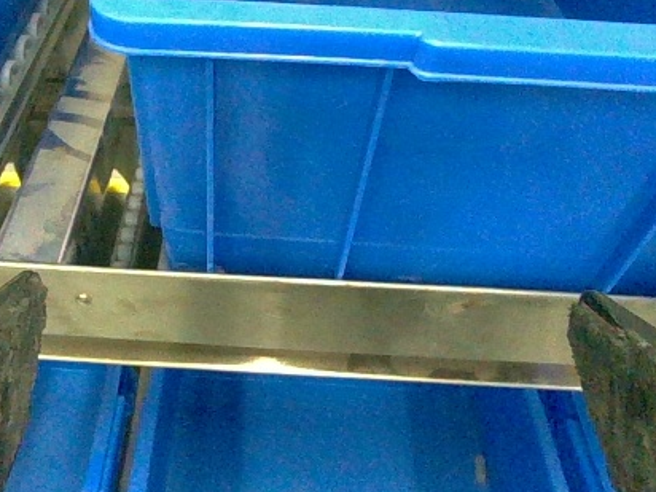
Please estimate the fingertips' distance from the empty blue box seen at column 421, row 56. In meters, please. My estimate: 0.133 m.
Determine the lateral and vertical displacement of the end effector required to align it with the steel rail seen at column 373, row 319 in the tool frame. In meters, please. You'd move 0.051 m right and 0.141 m down.
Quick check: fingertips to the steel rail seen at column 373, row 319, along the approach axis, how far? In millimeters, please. About 140 mm along the axis.
